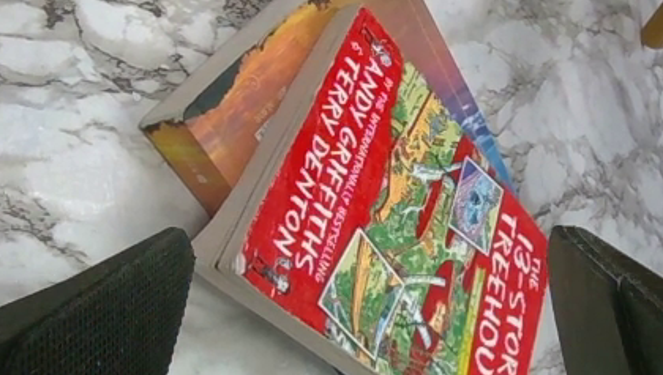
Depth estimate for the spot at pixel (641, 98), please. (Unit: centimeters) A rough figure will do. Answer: Its depth is about 66 centimeters.
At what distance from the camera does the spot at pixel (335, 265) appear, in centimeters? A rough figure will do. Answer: Roughly 26 centimeters from the viewpoint.
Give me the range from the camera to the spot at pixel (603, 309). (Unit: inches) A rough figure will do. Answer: Depth: 4 inches.
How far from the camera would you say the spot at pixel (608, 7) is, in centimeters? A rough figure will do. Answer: That's 62 centimeters.
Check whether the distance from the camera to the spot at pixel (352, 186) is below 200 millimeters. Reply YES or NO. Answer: NO
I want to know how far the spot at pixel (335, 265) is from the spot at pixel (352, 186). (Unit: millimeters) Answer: Approximately 33 millimeters.
